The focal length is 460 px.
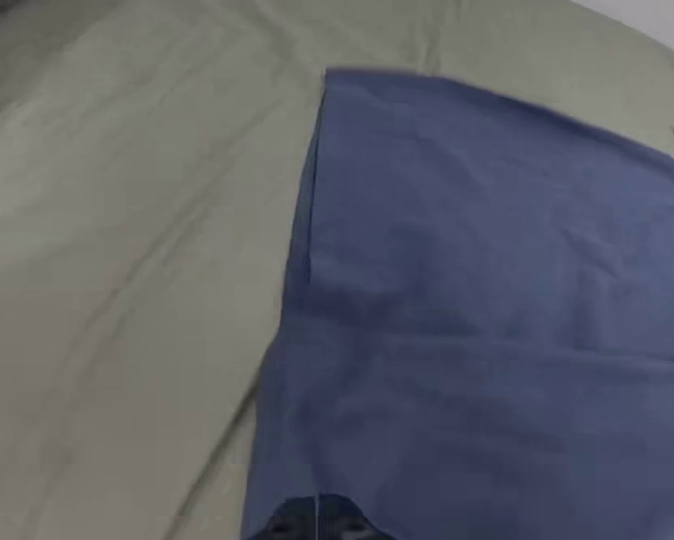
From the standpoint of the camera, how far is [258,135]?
307mm

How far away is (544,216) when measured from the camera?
0.303m

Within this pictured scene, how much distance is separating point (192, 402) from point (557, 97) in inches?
18.46

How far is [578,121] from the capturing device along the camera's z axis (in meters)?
0.407

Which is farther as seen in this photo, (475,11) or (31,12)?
(475,11)

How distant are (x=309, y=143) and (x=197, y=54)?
0.169m

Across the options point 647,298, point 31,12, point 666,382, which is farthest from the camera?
point 31,12

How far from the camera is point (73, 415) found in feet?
0.554

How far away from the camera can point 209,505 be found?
0.157 meters

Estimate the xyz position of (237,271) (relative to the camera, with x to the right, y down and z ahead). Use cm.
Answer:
(-5.1, 0.0, 23.2)

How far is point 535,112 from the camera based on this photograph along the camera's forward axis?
1.305 ft

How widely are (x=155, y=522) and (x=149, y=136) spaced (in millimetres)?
247

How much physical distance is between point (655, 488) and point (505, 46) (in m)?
0.516

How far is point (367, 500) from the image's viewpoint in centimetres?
16.6

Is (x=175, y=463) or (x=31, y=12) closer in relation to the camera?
(x=175, y=463)

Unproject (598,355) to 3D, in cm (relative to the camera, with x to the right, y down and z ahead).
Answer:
(15.0, 4.6, 23.3)

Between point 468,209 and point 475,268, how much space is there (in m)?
0.050

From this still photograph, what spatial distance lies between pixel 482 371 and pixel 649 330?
5.53 inches

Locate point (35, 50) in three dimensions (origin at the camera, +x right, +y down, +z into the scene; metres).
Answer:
(-0.306, -0.236, 0.375)

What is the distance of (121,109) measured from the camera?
313 mm

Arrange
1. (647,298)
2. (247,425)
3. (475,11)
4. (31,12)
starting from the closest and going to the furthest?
(247,425)
(647,298)
(31,12)
(475,11)

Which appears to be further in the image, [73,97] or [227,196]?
[73,97]

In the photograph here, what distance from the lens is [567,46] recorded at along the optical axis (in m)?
0.587
